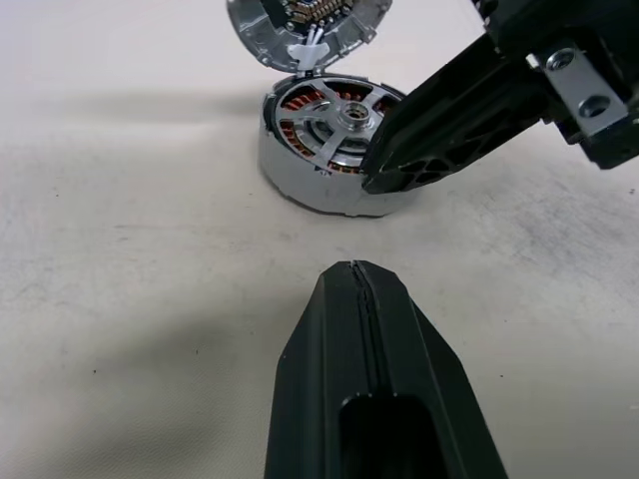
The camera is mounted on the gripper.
the motor housing located at (300, 172) camera range (cm) = 17.9
farther object (the point at (217, 164) | the point at (377, 365)) = point at (217, 164)
closest between the point at (186, 283) and the lid located at (300, 22) = point at (186, 283)
closer to viewer the point at (290, 234) vs the point at (14, 438) = point at (14, 438)
camera-to-point at (507, 137) distance (cm) = 15.3
distance from camera to the point at (16, 415) (cm) = 11.0
